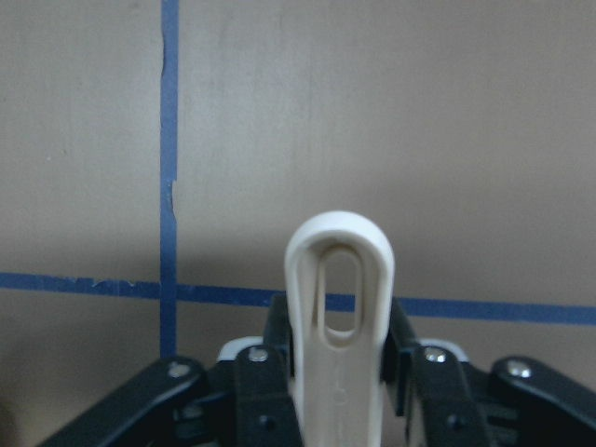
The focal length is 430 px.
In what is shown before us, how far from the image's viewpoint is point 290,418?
0.084 metres

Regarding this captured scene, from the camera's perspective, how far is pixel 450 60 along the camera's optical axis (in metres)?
0.226

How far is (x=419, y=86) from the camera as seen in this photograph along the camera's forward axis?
9.01 inches

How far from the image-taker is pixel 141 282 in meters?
0.253

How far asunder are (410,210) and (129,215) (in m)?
0.161

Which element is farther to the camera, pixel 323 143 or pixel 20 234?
pixel 20 234

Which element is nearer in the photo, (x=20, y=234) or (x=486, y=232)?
(x=486, y=232)

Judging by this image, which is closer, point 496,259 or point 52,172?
point 496,259

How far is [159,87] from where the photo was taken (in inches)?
9.86

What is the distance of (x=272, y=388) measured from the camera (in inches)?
3.72

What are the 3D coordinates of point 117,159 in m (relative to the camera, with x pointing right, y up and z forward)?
(-0.109, 0.037, 0.254)

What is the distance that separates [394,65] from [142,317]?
201 millimetres

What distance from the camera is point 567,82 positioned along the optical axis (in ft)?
0.715

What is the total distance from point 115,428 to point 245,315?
0.161m

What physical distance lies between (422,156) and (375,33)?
0.071m

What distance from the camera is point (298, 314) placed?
13.6 cm

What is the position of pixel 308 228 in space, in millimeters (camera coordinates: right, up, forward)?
(2, -2, 133)

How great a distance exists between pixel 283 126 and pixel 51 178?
5.73 inches

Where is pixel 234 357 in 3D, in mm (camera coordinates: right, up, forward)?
(-18, -36, 116)

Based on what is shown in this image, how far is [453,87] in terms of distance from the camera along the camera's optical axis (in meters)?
0.226

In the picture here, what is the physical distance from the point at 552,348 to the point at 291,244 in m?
0.167
